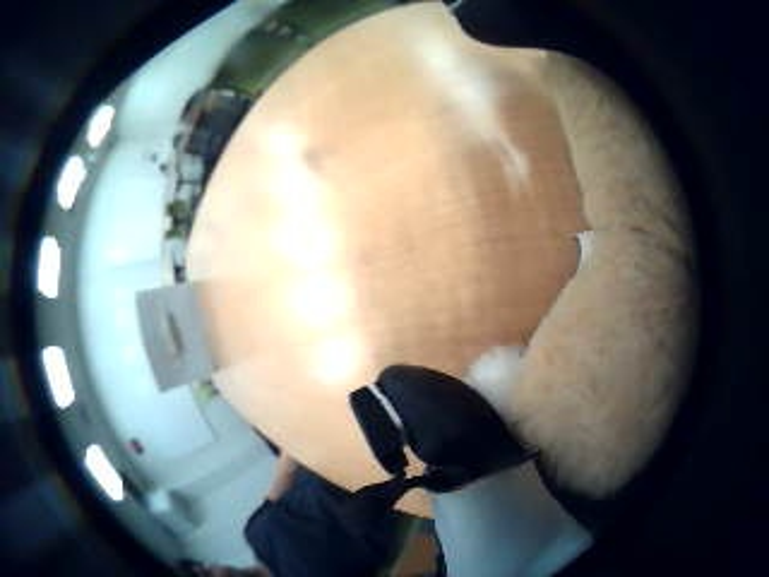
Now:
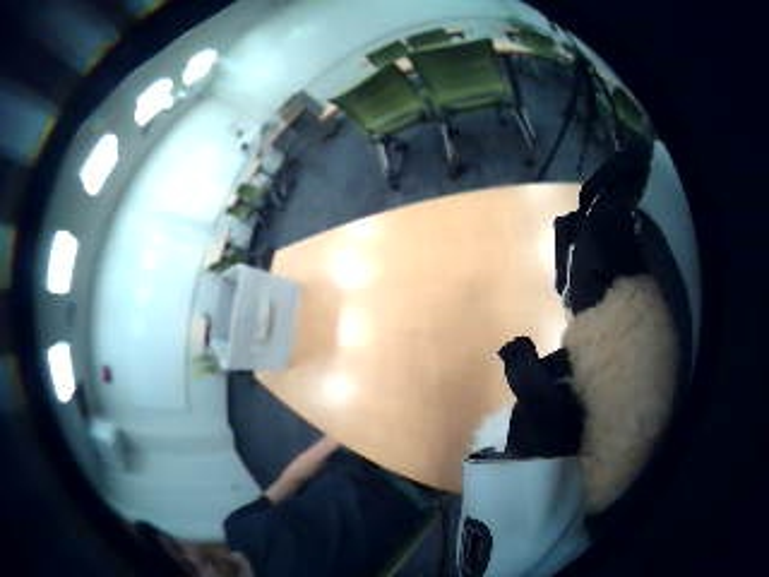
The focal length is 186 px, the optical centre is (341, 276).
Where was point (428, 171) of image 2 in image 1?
hidden
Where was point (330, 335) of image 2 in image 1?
[217, 329]
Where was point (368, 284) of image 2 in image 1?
[217, 261]
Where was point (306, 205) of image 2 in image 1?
hidden
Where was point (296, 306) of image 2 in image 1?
[197, 309]
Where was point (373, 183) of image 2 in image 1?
hidden
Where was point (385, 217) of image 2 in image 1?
[217, 178]
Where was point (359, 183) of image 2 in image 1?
hidden
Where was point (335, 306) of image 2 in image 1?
[210, 297]
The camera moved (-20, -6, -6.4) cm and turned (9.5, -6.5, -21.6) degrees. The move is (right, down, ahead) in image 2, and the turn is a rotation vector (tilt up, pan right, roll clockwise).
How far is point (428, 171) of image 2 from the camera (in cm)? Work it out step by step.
In image 1: hidden, so can't triangulate
Estimated depth ≈ 120.1 cm
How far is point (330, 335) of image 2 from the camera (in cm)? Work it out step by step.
In image 1: (217, 329)
Lens distortion: too large to triangulate
Estimated depth ≈ 37.0 cm
